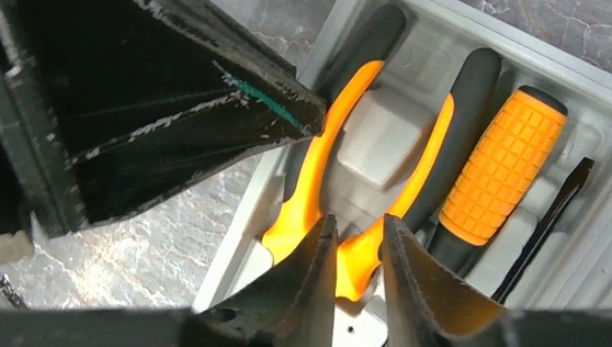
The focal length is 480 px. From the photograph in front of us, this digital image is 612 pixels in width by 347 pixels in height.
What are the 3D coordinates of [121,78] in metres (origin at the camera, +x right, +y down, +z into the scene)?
(-0.044, -0.023, 0.121)

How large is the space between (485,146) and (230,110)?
8.3 cm

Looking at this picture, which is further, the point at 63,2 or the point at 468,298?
the point at 63,2

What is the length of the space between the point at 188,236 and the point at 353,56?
0.128 meters

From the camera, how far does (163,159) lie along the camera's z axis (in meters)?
0.142

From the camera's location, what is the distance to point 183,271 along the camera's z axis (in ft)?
0.801

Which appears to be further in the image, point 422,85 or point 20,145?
point 422,85

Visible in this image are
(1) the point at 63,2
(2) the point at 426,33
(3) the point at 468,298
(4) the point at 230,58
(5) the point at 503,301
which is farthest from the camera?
(2) the point at 426,33

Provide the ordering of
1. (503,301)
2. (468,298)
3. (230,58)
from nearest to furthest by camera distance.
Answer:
(468,298) < (230,58) < (503,301)

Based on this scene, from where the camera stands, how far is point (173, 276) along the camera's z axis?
0.811ft

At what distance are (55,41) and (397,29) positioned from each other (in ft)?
0.341

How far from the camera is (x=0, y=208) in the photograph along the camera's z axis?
112 millimetres

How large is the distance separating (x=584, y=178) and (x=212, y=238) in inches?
6.49

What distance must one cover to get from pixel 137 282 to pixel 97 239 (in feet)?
0.111

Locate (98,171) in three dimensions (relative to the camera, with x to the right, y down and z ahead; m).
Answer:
(-0.054, 0.000, 0.131)

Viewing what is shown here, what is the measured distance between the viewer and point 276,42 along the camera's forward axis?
210 mm

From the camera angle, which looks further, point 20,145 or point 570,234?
point 570,234

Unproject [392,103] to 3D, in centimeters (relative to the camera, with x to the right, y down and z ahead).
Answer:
(3.2, -2.5, 17.0)

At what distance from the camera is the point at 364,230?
0.189 metres

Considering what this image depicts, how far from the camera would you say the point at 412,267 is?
0.317 ft

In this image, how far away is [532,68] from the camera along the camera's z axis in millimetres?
149

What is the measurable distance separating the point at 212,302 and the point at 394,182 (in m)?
0.095

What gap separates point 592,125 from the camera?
6.13 inches
